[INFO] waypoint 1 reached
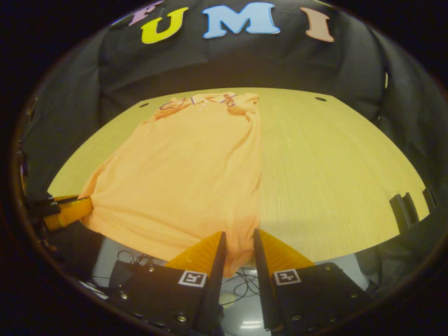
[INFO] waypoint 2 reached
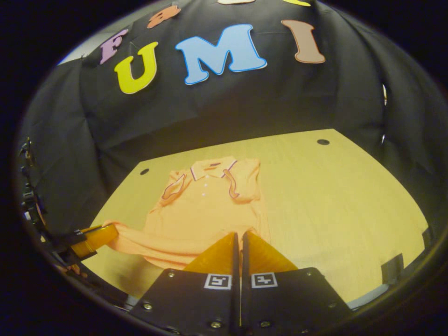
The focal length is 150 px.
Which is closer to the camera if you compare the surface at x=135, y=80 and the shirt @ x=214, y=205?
I'd say the shirt @ x=214, y=205.

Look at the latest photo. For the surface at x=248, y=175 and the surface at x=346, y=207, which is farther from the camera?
It's the surface at x=248, y=175.

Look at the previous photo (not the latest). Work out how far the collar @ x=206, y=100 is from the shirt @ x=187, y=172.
My estimate is 385 millimeters.

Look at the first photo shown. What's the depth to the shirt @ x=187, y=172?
It's roughly 209 millimeters from the lens.

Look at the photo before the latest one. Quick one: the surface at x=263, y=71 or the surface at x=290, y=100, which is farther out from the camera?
The surface at x=263, y=71 is further.

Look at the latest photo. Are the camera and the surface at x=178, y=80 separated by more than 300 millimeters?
Yes

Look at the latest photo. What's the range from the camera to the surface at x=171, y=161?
Approximately 678 millimeters.

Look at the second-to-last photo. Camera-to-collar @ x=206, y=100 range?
Approximately 475 millimeters.

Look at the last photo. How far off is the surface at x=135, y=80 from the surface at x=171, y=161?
Estimated: 525 millimeters.

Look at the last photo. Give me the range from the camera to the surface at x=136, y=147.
741 millimeters or so.

